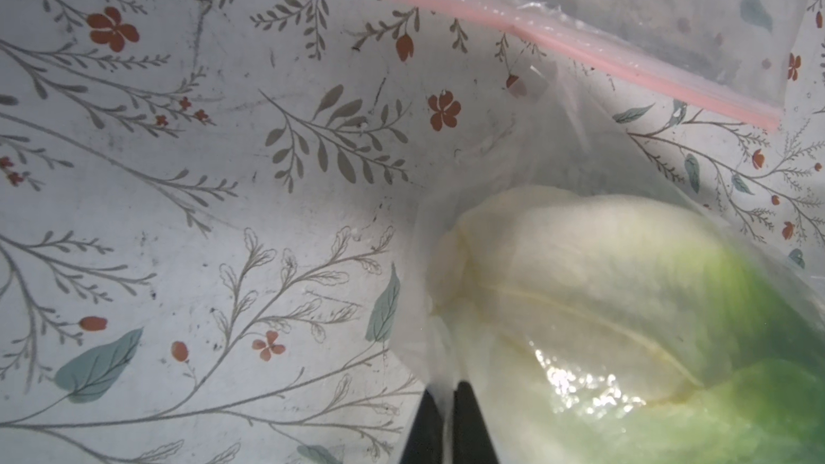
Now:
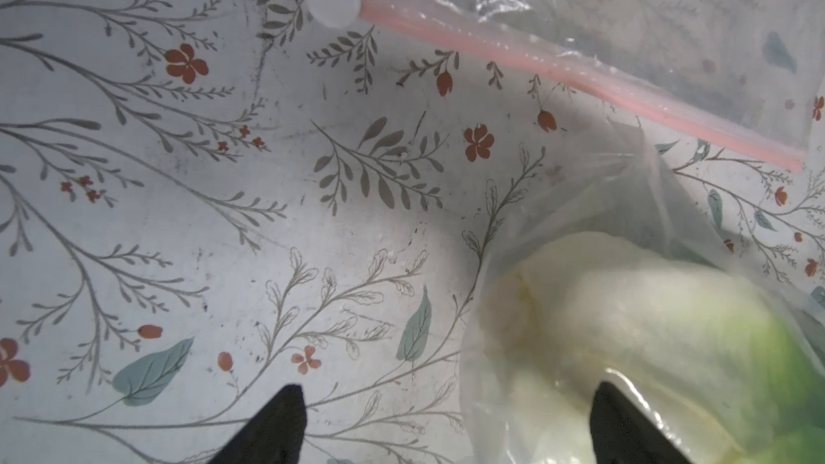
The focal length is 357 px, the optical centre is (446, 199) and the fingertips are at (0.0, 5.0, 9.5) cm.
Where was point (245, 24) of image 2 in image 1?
out of view
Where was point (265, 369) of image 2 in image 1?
[224, 357]
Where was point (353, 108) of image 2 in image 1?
[306, 76]
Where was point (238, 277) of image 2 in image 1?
[188, 262]
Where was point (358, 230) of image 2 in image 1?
[318, 207]
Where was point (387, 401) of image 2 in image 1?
[358, 383]
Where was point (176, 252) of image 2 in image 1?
[116, 237]
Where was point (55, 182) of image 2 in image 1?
out of view
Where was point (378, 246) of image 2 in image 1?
[340, 223]
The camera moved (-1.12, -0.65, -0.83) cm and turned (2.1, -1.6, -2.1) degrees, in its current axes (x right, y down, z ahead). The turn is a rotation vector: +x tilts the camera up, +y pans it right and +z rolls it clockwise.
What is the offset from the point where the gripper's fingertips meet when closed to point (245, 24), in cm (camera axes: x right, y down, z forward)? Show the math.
In image 1: out of view, so can't triangulate
Estimated depth ≈ 14.8 cm
Right of the camera ≈ -8.3 cm
Down from the camera ≈ -6.8 cm
From the fingertips = (right, down, depth) - fingertips = (-8.3, -6.8, 14.8) - (0.0, 5.0, 9.5) = (-8.3, -11.8, 5.3) cm
Between the fingers? no
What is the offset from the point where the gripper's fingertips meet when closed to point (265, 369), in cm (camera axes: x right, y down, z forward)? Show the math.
In image 1: (224, 357)
Lens distortion: small
With the camera's turn undone = (224, 357) rotated by (-2.1, 1.6, 2.1) degrees = (228, 362)
Disparity in x = 228 - 265 = -37 px
Pixels from centre = 228 - 446 = -218 px
Depth = (focal length * move right - pixels from centre * move ahead) / disparity = (357 * (-1.12) - (-218) * (-0.83)) / (-37) = (-399.84 - 180.94) / (-37) = -580.78 / (-37) = 15.7 cm
Right of the camera ≈ -8.0 cm
Down from the camera ≈ 7.0 cm
From the fingertips = (right, down, depth) - fingertips = (-8.0, 7.0, 15.7) - (0.0, 5.0, 9.5) = (-8.0, 2.0, 6.2) cm
Between the fingers? no
